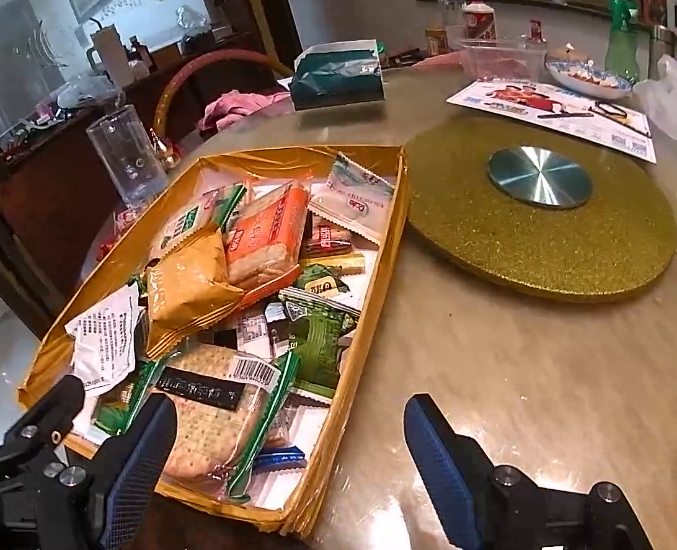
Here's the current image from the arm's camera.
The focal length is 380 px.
<question>Estimate the real-world distance between the small blue-wrapped bar at column 279, row 459 and the gold glitter turntable disc at column 542, row 244. Answer in inches. Round it.</question>
<answer>approximately 10 inches</answer>
<question>From this vantage point, how far off is the gold glitter turntable disc at column 542, row 244, in inches? Round it.</question>
<answer>approximately 11 inches</answer>
<question>Let me know the depth of the small blue-wrapped bar at column 279, row 459. Answer in inches. Round it.</question>
<answer>approximately 7 inches</answer>
<question>Estimate the true distance between the spot at column 87, row 504 and the spot at column 552, row 54. Answer in inches. Round it.</question>
<answer>approximately 35 inches</answer>
<question>Need to know if the spot at column 302, row 305 is further from the camera than the spot at column 552, row 54.</question>
<answer>no</answer>
<question>I'd like the distance from the camera to the spot at column 500, row 53. Answer in inches. Round it.</question>
<answer>approximately 21 inches</answer>
<question>Between the spot at column 374, row 485 and the spot at column 302, row 305, how far is it, in inches? Round it.</question>
<answer>approximately 4 inches</answer>
<question>Let me know the depth of the spot at column 374, row 485. Answer in inches. Round it.</question>
<answer>approximately 8 inches</answer>
